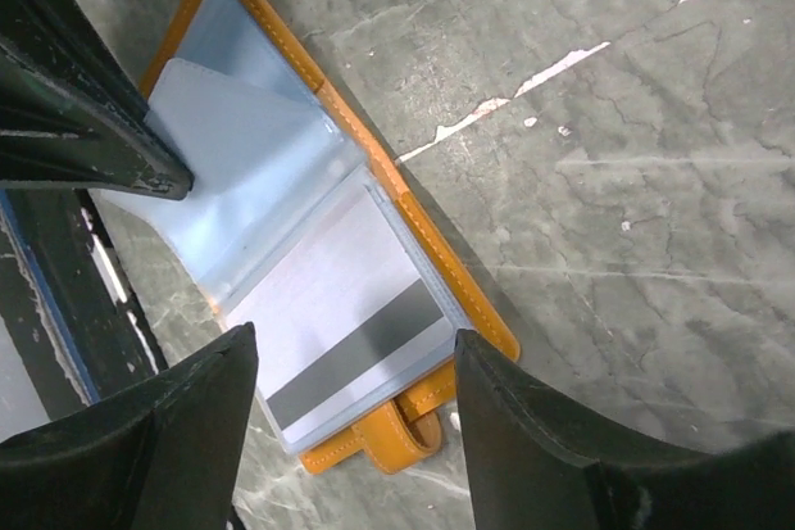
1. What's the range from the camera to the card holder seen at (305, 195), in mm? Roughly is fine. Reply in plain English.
I'd estimate 183 mm.
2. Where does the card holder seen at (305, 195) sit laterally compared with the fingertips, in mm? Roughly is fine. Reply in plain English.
Roughly 17 mm to the left for the card holder seen at (305, 195).
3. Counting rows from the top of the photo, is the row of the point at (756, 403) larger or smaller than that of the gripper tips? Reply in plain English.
The row number is larger for the point at (756, 403).
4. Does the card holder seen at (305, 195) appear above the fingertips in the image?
Yes.
